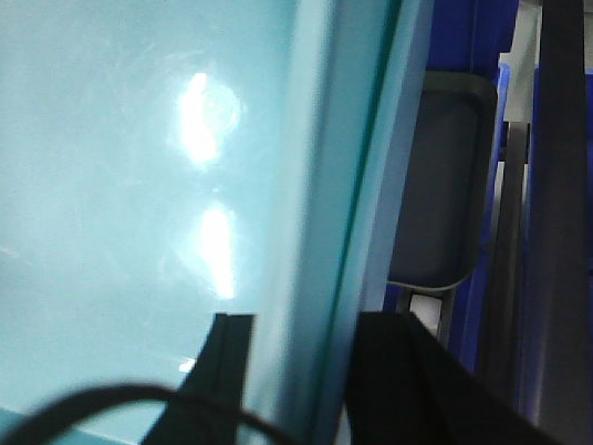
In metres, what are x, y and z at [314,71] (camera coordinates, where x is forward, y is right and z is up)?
(0.078, 0.003, 0.022)

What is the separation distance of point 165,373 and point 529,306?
0.797ft

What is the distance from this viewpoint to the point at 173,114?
192mm

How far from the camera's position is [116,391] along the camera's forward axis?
204 millimetres

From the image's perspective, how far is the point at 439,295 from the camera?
40.8 centimetres

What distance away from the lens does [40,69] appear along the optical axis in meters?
0.21

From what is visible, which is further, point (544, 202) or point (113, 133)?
point (544, 202)

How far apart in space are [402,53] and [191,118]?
106 millimetres

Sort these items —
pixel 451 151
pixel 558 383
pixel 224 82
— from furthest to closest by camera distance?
pixel 451 151
pixel 558 383
pixel 224 82

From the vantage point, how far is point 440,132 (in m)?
0.47

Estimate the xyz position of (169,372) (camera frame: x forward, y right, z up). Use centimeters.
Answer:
(19.7, -4.5, -5.3)

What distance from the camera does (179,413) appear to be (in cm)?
7.7

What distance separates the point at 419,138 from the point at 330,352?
0.40m

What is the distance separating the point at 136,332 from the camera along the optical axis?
19.9cm

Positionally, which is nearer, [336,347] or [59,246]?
[336,347]

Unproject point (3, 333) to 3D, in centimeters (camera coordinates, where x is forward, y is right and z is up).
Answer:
(21.6, -11.3, -4.3)

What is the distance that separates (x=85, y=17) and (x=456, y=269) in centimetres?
31.0

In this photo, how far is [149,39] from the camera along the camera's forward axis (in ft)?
0.63

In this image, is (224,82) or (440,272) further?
(440,272)

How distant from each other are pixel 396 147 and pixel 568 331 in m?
0.27

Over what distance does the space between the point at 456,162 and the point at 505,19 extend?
0.404 feet

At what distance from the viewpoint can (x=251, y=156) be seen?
0.18 metres

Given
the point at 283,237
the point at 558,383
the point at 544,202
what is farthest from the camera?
the point at 544,202
